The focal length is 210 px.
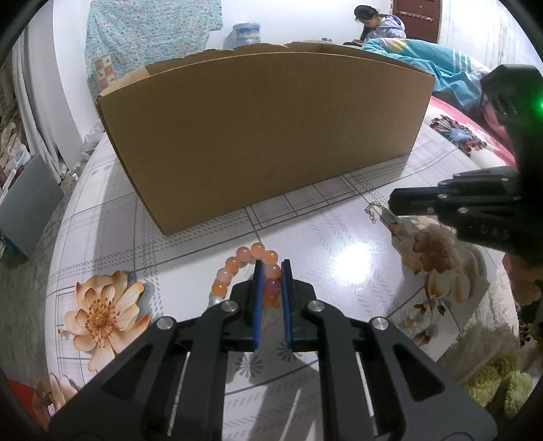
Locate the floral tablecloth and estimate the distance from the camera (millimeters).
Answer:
[339,237], 149 millimeters

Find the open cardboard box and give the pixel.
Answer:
(265, 136)

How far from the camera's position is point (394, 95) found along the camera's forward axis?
0.451 feet

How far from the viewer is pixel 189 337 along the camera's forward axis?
65 millimetres

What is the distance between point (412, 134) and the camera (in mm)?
197

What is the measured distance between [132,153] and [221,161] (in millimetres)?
56

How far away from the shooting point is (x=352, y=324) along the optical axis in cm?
7.2

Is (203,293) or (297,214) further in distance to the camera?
(297,214)

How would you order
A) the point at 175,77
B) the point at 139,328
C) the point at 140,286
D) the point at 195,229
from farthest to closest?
the point at 195,229
the point at 140,286
the point at 139,328
the point at 175,77

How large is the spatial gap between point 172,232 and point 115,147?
8.3 centimetres

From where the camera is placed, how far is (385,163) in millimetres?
210

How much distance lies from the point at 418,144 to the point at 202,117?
11.44 inches

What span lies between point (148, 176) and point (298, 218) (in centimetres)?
11.1

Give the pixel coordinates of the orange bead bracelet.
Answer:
[234,265]

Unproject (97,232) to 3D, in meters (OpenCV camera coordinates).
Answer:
(-0.172, 0.015, 0.151)

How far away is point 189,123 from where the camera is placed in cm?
9.7

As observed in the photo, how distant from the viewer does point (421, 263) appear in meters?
0.130

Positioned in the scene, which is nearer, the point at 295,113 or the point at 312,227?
the point at 295,113

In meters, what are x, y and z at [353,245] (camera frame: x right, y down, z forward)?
(0.059, 0.021, 0.144)

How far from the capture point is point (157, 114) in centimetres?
8.5
